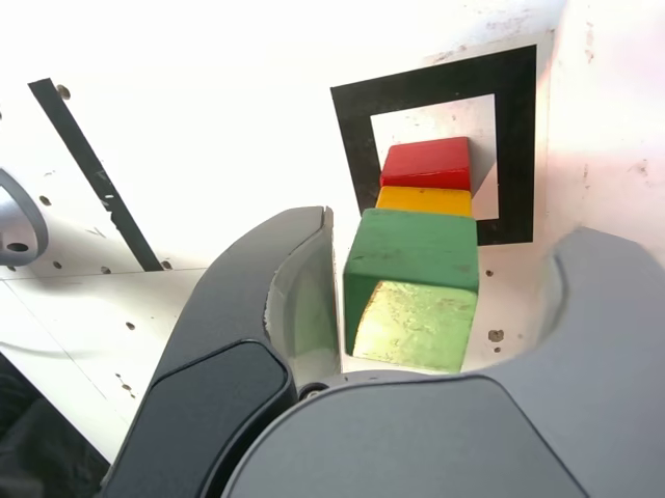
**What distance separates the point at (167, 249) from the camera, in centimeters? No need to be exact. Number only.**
31

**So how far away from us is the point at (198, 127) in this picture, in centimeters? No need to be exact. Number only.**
24

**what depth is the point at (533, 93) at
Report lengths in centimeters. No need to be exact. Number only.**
19

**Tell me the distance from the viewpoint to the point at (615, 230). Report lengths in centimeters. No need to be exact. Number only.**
22

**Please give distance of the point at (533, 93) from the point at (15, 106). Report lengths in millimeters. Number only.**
314

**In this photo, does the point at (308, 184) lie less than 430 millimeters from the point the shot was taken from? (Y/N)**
Y

